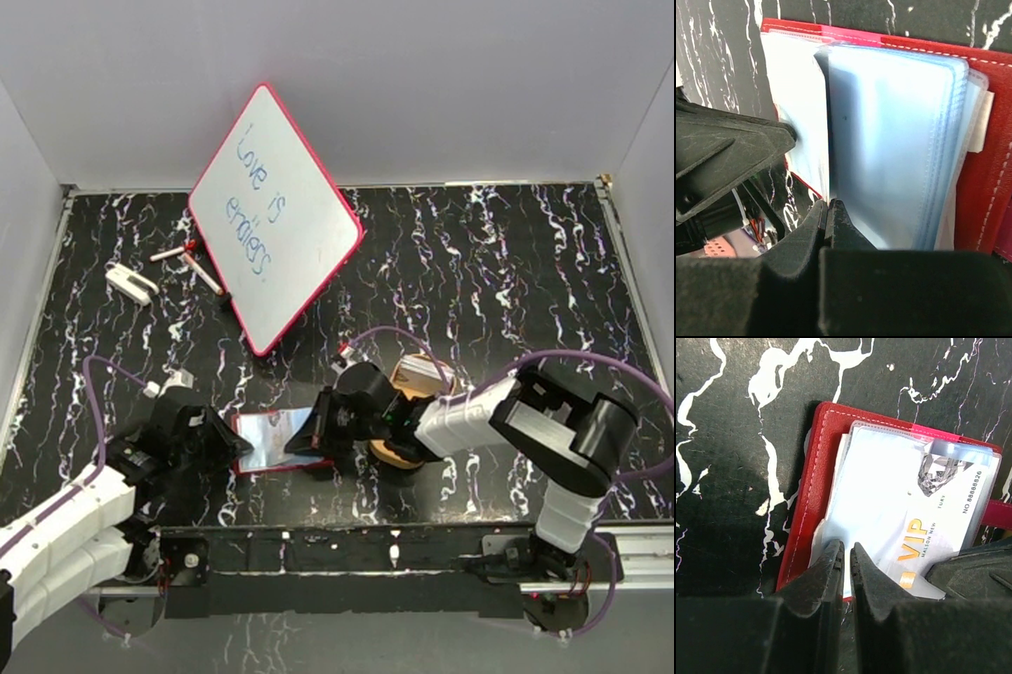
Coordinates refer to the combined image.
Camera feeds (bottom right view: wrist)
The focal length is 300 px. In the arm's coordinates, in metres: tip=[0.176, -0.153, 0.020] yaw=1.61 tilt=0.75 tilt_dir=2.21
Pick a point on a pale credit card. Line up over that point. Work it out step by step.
Pale credit card: at (930, 520)
Where the gripper would land: (837, 538)
Error right in the image: about 0.049 m
Error up in the image: about 0.002 m
Image right, in the arm's axes = (cos(yaw), sin(yaw)) = (cos(1.61), sin(1.61)) = (-0.039, 0.999)
Image up, in the arm's axes = (-sin(yaw), cos(yaw)) = (-0.999, -0.039)
Move = error right * image right + error up * image up = 0.049 * (-0.039, 0.999) + 0.002 * (-0.999, -0.039) = (-0.004, 0.049) m
Goal = tip + move = (0.176, -0.153) + (-0.004, 0.049) = (0.172, -0.104) m
Distance to move = sqrt((-0.004)^2 + 0.049^2) = 0.049 m
Lined up before the move (within 0.02 m)? 0.049 >= 0.02, so no
